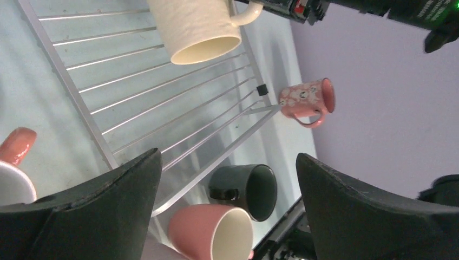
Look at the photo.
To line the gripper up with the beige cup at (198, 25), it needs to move 3.2 cm left.
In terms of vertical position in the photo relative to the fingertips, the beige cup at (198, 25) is further up.
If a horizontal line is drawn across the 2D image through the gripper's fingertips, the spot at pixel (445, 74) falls above it.
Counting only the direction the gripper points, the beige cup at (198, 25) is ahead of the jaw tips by 15.7 cm.
